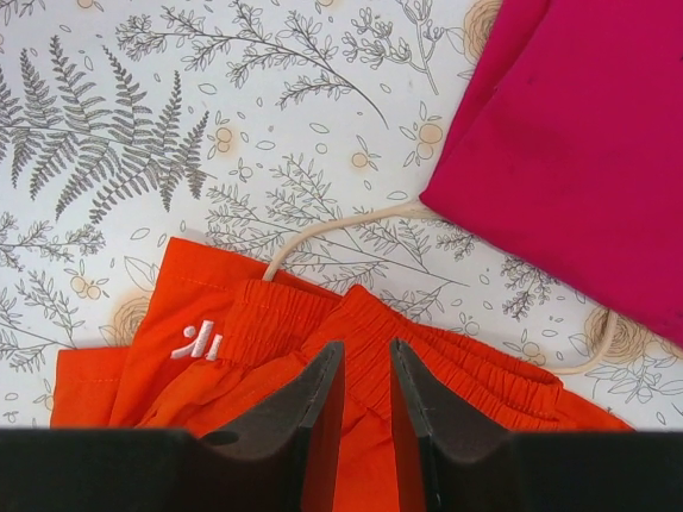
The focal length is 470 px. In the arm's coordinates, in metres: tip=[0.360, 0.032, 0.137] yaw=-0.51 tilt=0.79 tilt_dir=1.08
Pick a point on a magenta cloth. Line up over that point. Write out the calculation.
Magenta cloth: at (596, 157)
Spot straight below the gripper: (373, 313)
Error right in the image ≈ 0.114 m
Error up in the image ≈ 0.080 m
Image right, in the arm's axes = (cos(yaw), sin(yaw)) = (cos(-0.51), sin(-0.51)) = (0.873, -0.488)
Image up, in the arm's axes = (-sin(yaw), cos(yaw)) = (0.488, 0.873)
Move = error right * image right + error up * image up = 0.114 * (0.873, -0.488) + 0.080 * (0.488, 0.873) = (0.139, 0.014) m
Target = tip + move = (0.360, 0.032) + (0.139, 0.014) = (0.499, 0.046) m
Distance to move = sqrt(0.139^2 + 0.014^2) = 0.140 m
Lined up before the move (within 0.02 m)? 0.140 >= 0.02, so no
